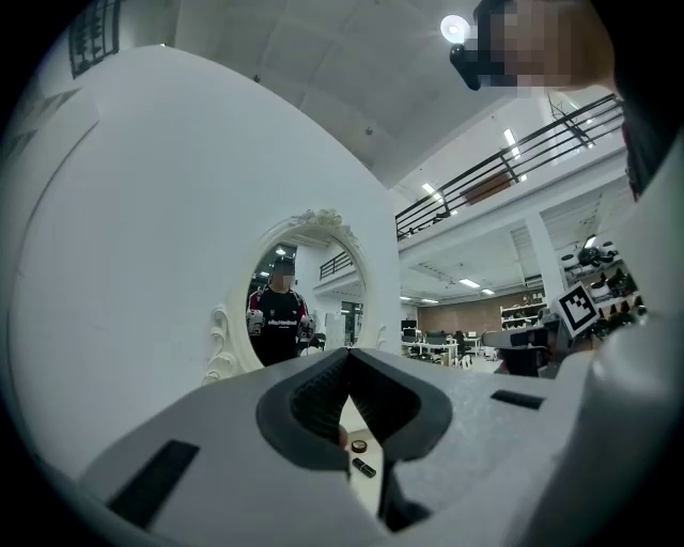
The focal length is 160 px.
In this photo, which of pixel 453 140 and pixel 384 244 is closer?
pixel 384 244

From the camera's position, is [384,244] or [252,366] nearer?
[252,366]

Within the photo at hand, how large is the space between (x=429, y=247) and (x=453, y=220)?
63.9 centimetres

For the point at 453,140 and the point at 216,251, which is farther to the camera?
the point at 453,140

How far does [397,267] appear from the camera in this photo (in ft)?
2.804

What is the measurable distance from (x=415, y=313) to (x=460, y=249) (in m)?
3.879

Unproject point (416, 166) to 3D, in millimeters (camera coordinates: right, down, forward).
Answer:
(1898, -2785, 3616)

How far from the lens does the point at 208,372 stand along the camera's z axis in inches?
12.31

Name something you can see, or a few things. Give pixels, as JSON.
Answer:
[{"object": "lipstick", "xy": [366, 468]}]

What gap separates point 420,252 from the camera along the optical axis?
286.5 centimetres

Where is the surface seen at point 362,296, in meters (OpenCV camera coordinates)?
(0.079, 0.107, 0.678)

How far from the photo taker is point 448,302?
5769 millimetres

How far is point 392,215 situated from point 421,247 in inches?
85.79

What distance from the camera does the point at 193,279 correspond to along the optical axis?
0.348 m

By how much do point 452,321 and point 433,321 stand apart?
80.2cm

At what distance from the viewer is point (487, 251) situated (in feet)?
8.586

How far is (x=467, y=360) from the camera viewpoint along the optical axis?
3643mm

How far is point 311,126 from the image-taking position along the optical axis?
787 millimetres
